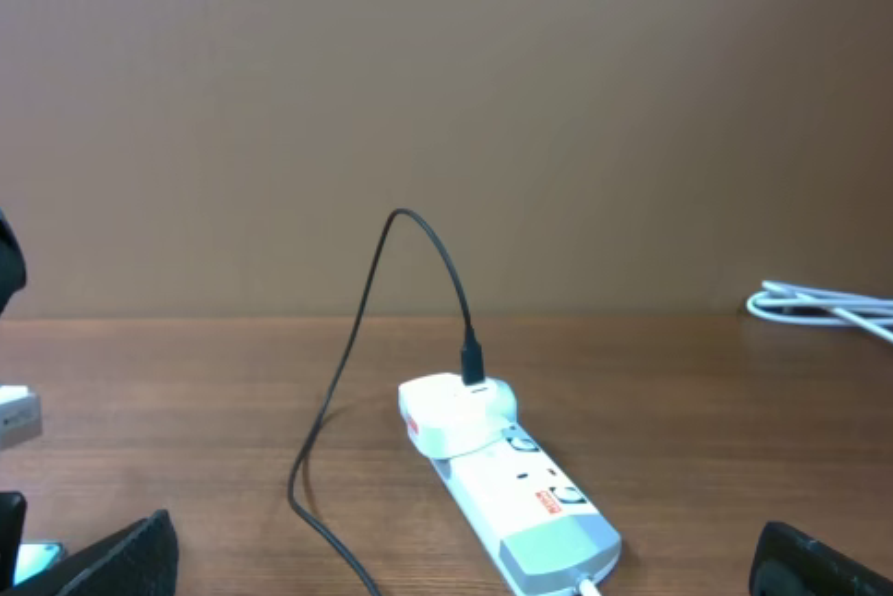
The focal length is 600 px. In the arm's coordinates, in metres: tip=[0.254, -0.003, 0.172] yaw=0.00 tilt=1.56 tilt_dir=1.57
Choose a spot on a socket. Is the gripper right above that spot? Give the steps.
Socket: pixel (508, 484)
Spot straight below the gripper: below the picture
Offset right in the picture ≈ 0.025 m
Offset up in the picture ≈ 0.212 m
Picture right, in the arm's axes = (cos(yaw), sin(yaw)) = (cos(0.00), sin(0.00)) = (1.000, 0.000)
Picture up, in the arm's axes = (-sin(yaw), cos(yaw)) = (0.000, 1.000)
Move = offset right × picture right + offset up × picture up = 0.025 × (1.000, 0.000) + 0.212 × (0.000, 1.000) = (0.025, 0.212) m
Target = tip + move = (0.254, -0.003) + (0.025, 0.212) = (0.279, 0.209) m
Length of the move = √(0.025² + 0.212²) = 0.213 m
Lined up (within 0.02 m)? 0.213 ≥ 0.02, so no
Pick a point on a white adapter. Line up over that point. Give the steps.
White adapter: pixel (456, 410)
Spot straight below the gripper: below the picture
Offset right in the picture ≈ -0.007 m
Offset up in the picture ≈ 0.246 m
Picture right, in the arm's axes = (cos(yaw), sin(yaw)) = (cos(0.00), sin(0.00)) = (1.000, 0.000)
Picture up, in the arm's axes = (-sin(yaw), cos(yaw)) = (0.000, 1.000)
Move = offset right × picture right + offset up × picture up = -0.007 × (1.000, 0.000) + 0.246 × (0.000, 1.000) = (-0.007, 0.246) m
Target = tip + move = (0.254, -0.003) + (-0.007, 0.246) = (0.247, 0.243) m
Length of the move = √((-0.007)² + 0.246²) = 0.246 m
Lined up already (within 0.02 m)? 0.246 ≥ 0.02, so no
